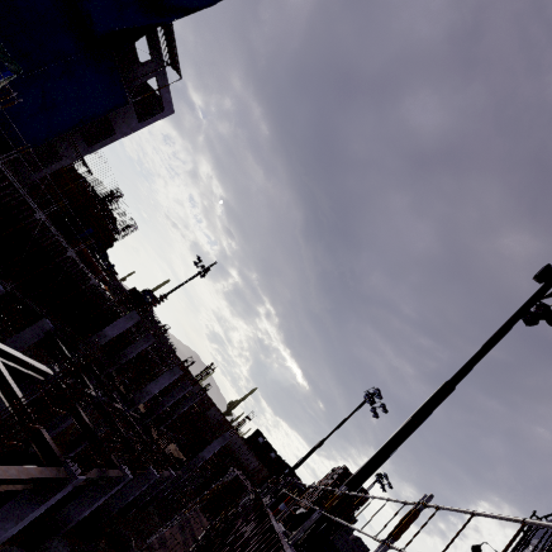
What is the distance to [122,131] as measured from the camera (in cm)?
3081

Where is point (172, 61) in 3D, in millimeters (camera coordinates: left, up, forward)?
(6598, 13900, 28450)

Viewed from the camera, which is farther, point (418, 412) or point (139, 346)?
point (139, 346)

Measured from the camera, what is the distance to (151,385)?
1041 inches

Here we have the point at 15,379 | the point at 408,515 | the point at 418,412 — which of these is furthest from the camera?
the point at 15,379

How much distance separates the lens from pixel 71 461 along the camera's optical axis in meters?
11.1

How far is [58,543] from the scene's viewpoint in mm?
13664

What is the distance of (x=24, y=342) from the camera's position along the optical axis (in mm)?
22381

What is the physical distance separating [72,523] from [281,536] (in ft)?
36.8

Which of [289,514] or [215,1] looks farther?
[215,1]

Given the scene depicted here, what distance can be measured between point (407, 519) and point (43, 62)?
2628 cm

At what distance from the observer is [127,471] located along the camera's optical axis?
1532 cm

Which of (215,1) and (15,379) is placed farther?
(215,1)

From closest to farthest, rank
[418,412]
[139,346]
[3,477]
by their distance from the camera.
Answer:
[3,477] < [418,412] < [139,346]

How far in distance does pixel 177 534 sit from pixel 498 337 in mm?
17847

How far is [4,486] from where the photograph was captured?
28.0 feet

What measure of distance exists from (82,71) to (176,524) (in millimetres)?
24971

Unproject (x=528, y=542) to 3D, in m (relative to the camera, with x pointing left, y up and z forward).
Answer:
(-5.07, -5.36, 7.35)

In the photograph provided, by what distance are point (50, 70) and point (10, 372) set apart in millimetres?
15872

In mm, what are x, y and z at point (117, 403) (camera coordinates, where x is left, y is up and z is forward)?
(10007, -8270, 26103)

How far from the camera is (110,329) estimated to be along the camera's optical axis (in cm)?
2802

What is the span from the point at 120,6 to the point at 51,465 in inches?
870

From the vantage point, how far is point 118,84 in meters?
25.9
